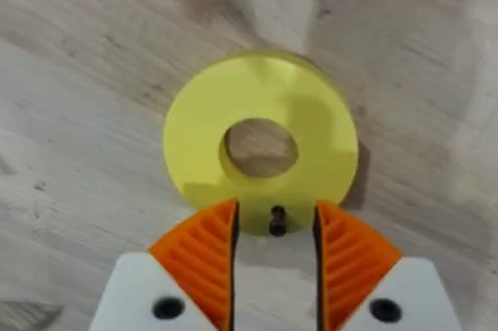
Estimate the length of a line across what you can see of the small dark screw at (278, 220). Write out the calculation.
Real size ≈ 1.6 cm
Edges: (278, 205), (278, 236)
Size in pixels = 236 - 205 = 31 px
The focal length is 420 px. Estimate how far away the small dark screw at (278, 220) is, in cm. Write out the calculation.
Depth = focal length * real size / size in pixels = 420 * 1.6 / 31 = 21.7 cm
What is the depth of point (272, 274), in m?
0.25
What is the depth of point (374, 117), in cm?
19.4
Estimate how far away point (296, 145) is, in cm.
18.8
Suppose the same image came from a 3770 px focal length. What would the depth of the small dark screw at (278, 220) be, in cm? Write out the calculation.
Depth = focal length * real size / size in pixels = 3770 * 1.6 / 31 = 194.6 cm
